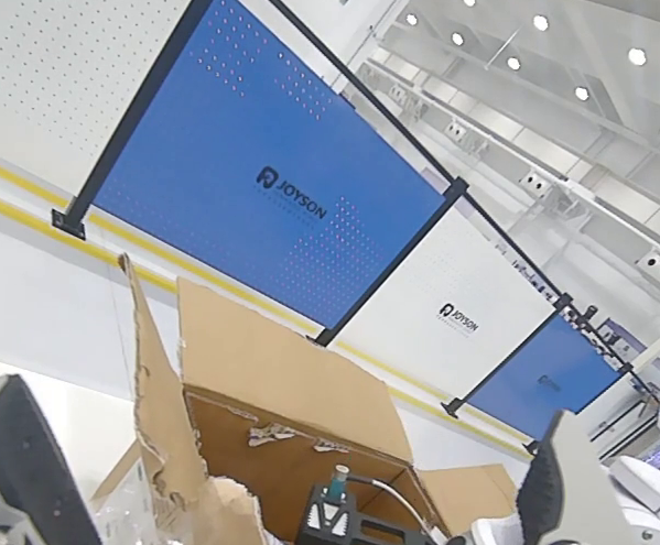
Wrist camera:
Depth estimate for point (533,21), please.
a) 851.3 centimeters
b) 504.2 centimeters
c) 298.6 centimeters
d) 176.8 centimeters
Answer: a
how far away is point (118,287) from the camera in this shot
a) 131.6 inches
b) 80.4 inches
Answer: b
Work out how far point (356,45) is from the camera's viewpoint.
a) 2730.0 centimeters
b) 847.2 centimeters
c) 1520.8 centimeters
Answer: b
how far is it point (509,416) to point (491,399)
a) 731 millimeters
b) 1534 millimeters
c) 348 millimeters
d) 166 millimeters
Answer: c
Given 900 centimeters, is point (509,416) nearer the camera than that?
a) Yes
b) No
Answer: a
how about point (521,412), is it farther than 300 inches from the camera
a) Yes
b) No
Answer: b
